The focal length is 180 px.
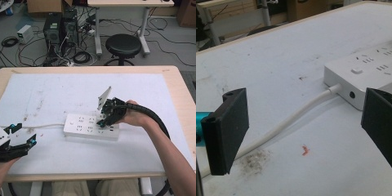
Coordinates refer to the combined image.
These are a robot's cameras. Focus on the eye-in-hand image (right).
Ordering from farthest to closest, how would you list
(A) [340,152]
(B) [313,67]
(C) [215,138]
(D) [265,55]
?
(D) [265,55], (B) [313,67], (A) [340,152], (C) [215,138]

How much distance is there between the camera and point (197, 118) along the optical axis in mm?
82

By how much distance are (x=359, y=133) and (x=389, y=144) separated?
0.377 ft

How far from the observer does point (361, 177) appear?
0.522 ft

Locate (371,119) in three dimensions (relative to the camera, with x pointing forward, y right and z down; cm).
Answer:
(10.5, 4.5, 1.3)

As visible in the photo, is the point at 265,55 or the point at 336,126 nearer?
the point at 336,126

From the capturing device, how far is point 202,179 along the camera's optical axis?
0.169 m

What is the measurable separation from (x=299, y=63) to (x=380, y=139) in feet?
0.841

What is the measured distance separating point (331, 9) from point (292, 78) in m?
2.810

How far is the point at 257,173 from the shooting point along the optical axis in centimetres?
16.9

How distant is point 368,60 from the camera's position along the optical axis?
260 mm

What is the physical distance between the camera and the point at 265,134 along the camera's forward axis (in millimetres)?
204

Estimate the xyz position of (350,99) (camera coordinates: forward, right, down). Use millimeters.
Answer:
(229, 72, 2)

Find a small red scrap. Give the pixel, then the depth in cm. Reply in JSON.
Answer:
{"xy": [305, 149], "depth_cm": 18.6}

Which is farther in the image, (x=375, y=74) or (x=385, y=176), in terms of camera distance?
(x=375, y=74)

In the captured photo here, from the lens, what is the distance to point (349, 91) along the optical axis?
22.5 cm

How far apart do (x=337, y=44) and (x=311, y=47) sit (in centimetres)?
5.7

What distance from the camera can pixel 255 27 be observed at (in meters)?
1.874
